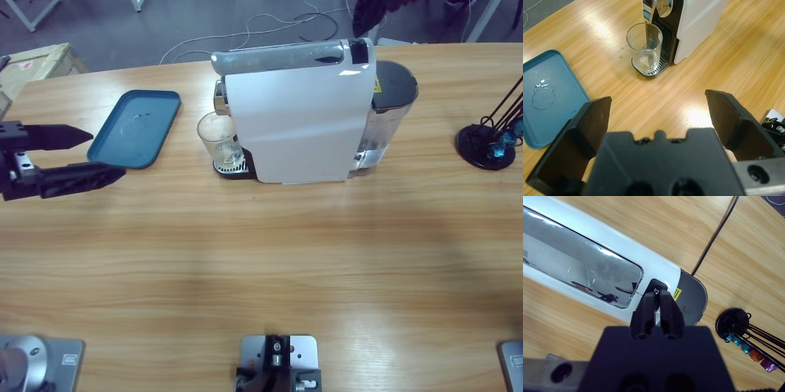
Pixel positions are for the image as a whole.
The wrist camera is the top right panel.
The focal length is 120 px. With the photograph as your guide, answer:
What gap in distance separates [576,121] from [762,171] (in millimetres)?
96

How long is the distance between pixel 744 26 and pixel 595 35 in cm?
48.9

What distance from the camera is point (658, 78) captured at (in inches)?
13.39

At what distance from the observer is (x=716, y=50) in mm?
374

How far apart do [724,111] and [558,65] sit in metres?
0.420

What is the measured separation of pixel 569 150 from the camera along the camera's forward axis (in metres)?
0.070

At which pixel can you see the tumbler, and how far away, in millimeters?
[645,44], 320 millimeters

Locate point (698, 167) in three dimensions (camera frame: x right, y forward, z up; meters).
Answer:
(0.015, 0.044, -0.022)

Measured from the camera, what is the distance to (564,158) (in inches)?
2.58

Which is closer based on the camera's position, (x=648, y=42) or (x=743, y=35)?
(x=648, y=42)

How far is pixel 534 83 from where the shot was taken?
1.039 ft

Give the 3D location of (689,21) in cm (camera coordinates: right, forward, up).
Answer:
(6.1, 22.4, 15.6)

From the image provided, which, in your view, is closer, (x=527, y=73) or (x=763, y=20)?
(x=527, y=73)

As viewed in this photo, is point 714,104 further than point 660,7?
No

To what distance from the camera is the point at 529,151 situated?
0.896ft

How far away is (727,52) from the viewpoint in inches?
14.74

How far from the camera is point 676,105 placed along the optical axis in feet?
1.056

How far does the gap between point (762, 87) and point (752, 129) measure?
1.248 ft
